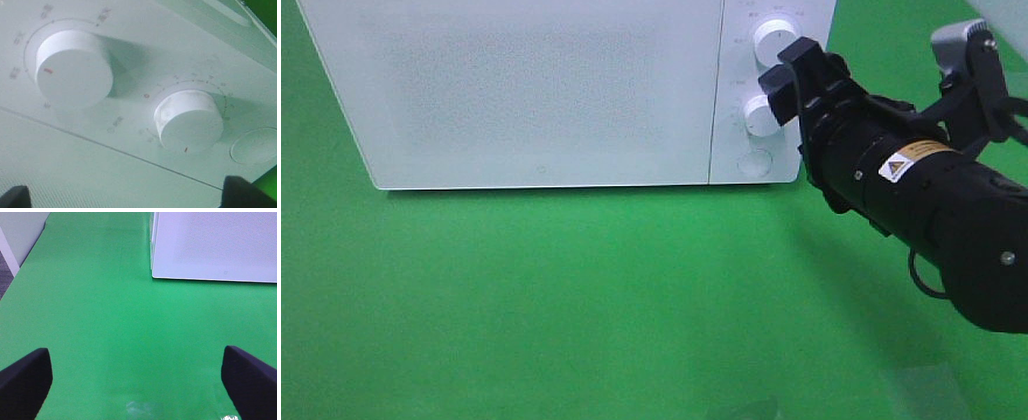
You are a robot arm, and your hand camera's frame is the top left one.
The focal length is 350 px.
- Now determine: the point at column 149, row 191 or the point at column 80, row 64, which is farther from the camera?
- the point at column 149, row 191
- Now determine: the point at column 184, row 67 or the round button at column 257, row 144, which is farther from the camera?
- the round button at column 257, row 144
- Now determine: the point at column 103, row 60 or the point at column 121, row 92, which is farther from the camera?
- the point at column 121, row 92
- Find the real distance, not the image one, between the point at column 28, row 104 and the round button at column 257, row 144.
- 14.2 cm
